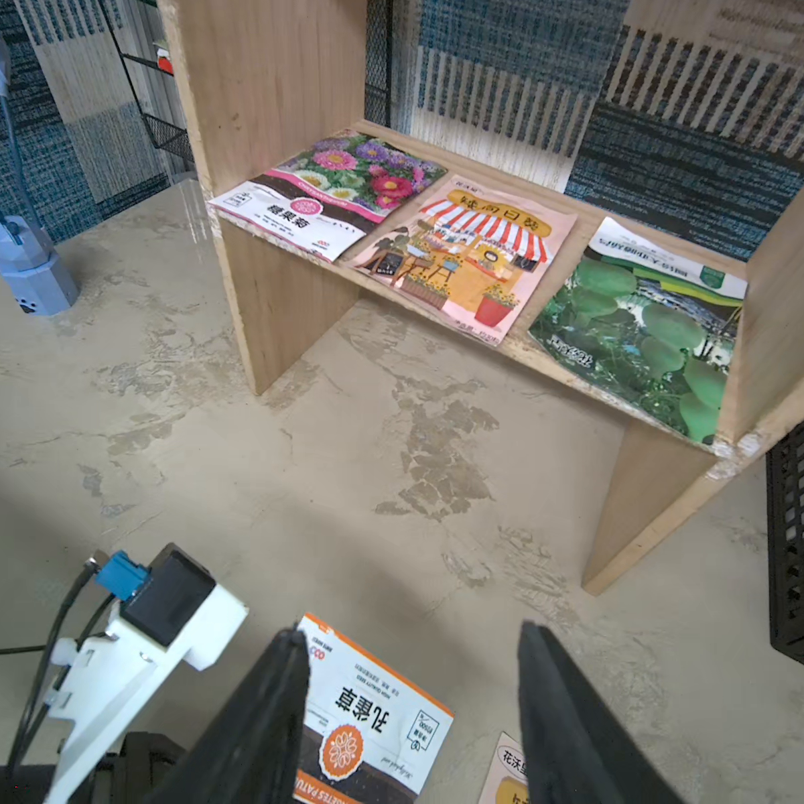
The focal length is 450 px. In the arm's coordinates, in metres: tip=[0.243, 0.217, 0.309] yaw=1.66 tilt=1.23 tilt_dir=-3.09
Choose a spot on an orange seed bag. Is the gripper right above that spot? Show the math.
Orange seed bag: at (369, 718)
Where the gripper would land: (372, 781)
Offset right in the picture ≈ -0.004 m
Offset up in the picture ≈ 0.024 m
Picture right, in the arm's axes = (cos(yaw), sin(yaw)) = (cos(1.66), sin(1.66)) = (-0.089, 0.996)
Picture up, in the arm's axes = (-sin(yaw), cos(yaw)) = (-0.996, -0.089)
Move = offset right × picture right + offset up × picture up = -0.004 × (-0.089, 0.996) + 0.024 × (-0.996, -0.089) = (-0.024, -0.006) m
New position = tip + move = (0.243, 0.217) + (-0.024, -0.006) = (0.219, 0.211) m
Length of the move = √((-0.024)² + (-0.006)²) = 0.025 m
Lined up (within 0.02 m)? 0.025 ≥ 0.02, so no
